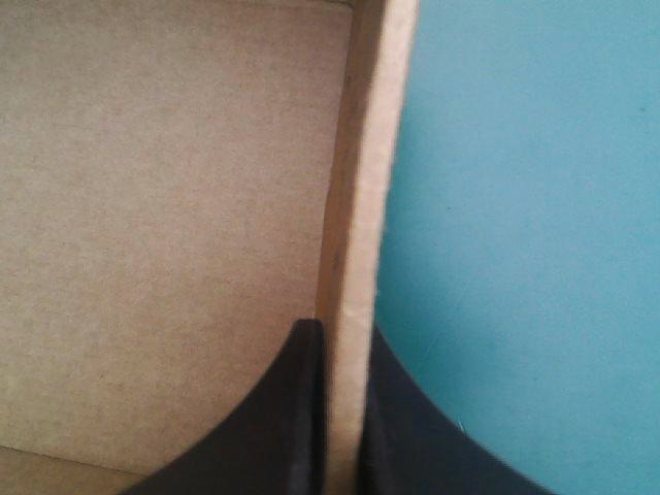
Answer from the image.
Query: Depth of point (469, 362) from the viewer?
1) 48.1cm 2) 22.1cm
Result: 2
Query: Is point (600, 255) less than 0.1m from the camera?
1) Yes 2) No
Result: 2
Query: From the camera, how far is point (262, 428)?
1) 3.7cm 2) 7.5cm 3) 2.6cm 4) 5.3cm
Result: 2
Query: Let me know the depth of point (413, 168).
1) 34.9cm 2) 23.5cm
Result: 2
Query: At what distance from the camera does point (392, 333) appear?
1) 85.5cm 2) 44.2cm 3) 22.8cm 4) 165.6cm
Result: 3
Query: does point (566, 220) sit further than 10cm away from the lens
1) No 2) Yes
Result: 2
